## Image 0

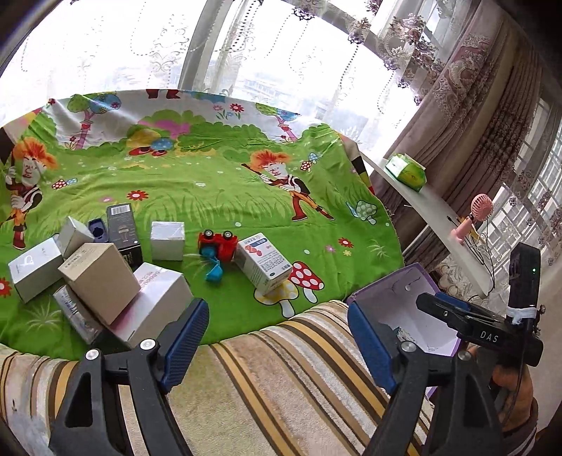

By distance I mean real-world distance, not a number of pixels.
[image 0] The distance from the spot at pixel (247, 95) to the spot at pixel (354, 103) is 432 mm.
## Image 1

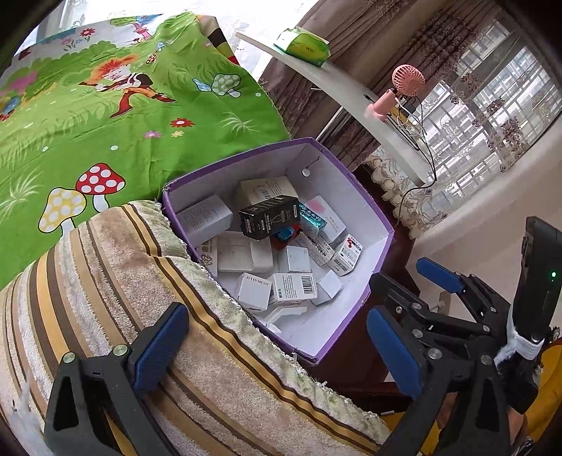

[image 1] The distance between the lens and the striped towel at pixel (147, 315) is 92 mm.
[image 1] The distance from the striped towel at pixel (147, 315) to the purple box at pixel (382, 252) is 347 mm.
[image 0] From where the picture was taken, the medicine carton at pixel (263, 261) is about 266 mm away.
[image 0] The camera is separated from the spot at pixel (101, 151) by 341 mm.
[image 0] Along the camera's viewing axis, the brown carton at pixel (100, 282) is 129 mm out.
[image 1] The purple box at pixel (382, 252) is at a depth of 337 mm.
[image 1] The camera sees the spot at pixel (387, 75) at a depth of 896 mm.
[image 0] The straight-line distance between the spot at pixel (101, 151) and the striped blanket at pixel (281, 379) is 551 mm.
